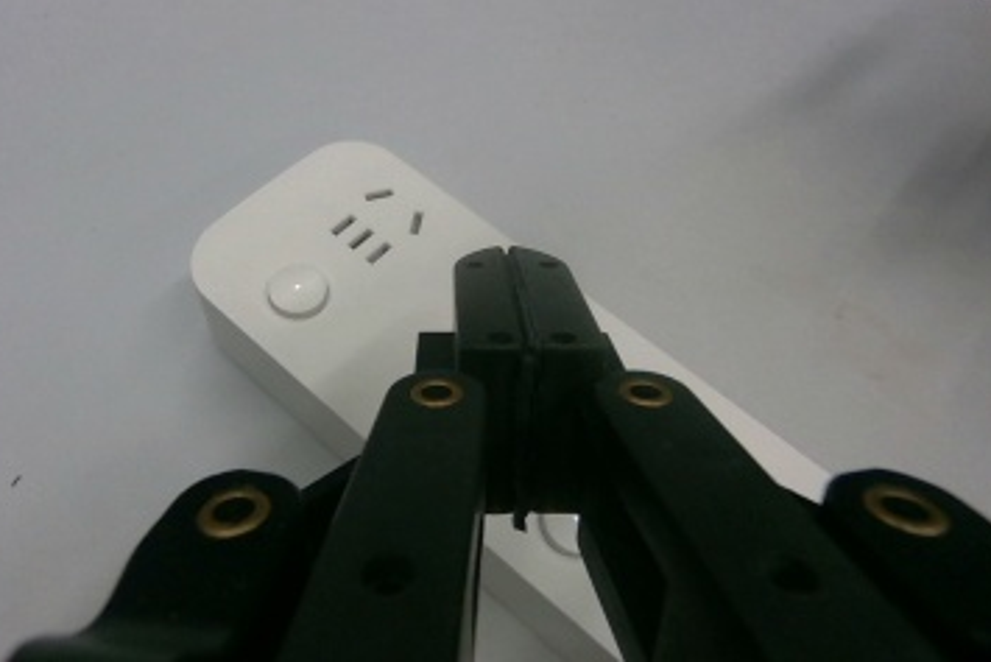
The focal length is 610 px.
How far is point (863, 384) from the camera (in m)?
0.194
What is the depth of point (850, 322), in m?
0.205
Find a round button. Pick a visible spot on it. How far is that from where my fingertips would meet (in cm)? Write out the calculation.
Where the fingertips would meet: pixel (514, 337), depth ≈ 11.2 cm
Round button: pixel (297, 291), depth ≈ 14.9 cm
Ahead = object depth − fingertip depth = 14.9 − 11.2 = 3.7 cm
Right of the fingertips ≈ -5.0 cm
Down from the fingertips ≈ -1.1 cm
Total distance = √(ahead² + right² + down²) = √(3.7² + (-5.0)² + (-1.1)²) = 6.3 cm
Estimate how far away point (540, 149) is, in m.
0.228
